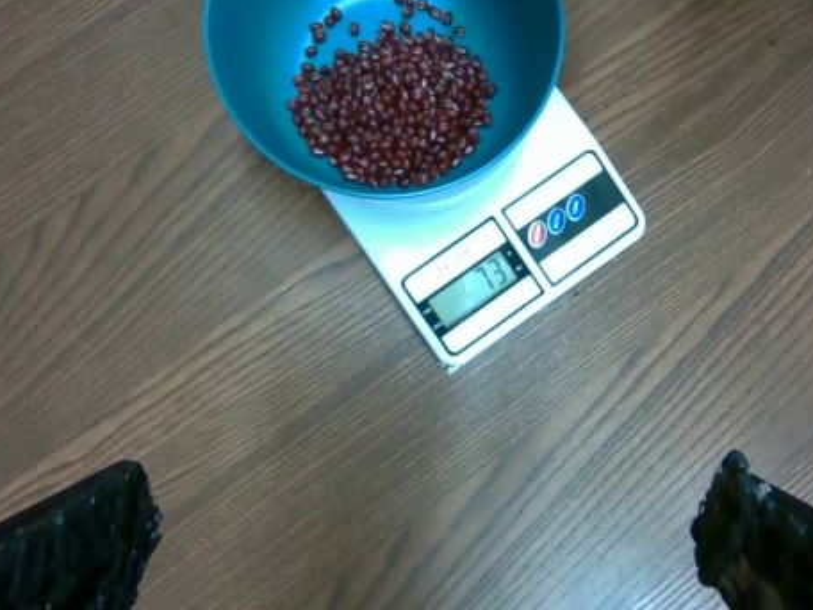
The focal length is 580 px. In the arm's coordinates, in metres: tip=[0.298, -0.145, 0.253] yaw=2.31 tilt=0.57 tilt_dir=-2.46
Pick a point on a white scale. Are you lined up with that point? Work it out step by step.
White scale: pixel (482, 247)
Going straight down, the gripper lands at: (422, 393)
Error right in the image ≈ 0.035 m
Error up in the image ≈ 0.087 m
Image right, in the arm's axes = (cos(yaw), sin(yaw)) = (cos(2.31), sin(2.31)) = (-0.674, 0.739)
Image up, in the arm's axes = (-sin(yaw), cos(yaw)) = (-0.739, -0.674)
Move = error right × image right + error up × image up = 0.035 × (-0.674, 0.739) + 0.087 × (-0.739, -0.674) = (-0.088, -0.033) m
Target = tip + move = (0.298, -0.145) + (-0.088, -0.033) = (0.210, -0.178) m
Length of the move = √((-0.088)² + (-0.033)²) = 0.094 m
Lined up (within 0.02 m)? 0.094 ≥ 0.02, so no
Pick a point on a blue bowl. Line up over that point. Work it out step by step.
Blue bowl: pixel (264, 0)
Going straight down, the gripper lands at: (422, 393)
Error right in the image ≈ -0.085 m
Error up in the image ≈ 0.207 m
Image right, in the arm's axes = (cos(yaw), sin(yaw)) = (cos(2.31), sin(2.31)) = (-0.674, 0.739)
Image up, in the arm's axes = (-sin(yaw), cos(yaw)) = (-0.739, -0.674)
Move = error right × image right + error up × image up = -0.085 × (-0.674, 0.739) + 0.207 × (-0.739, -0.674) = (-0.096, -0.202) m
Target = tip + move = (0.298, -0.145) + (-0.096, -0.202) = (0.202, -0.347) m
Length of the move = √((-0.096)² + (-0.202)²) = 0.224 m
Lined up before moving (within 0.02 m)? 0.224 ≥ 0.02, so no
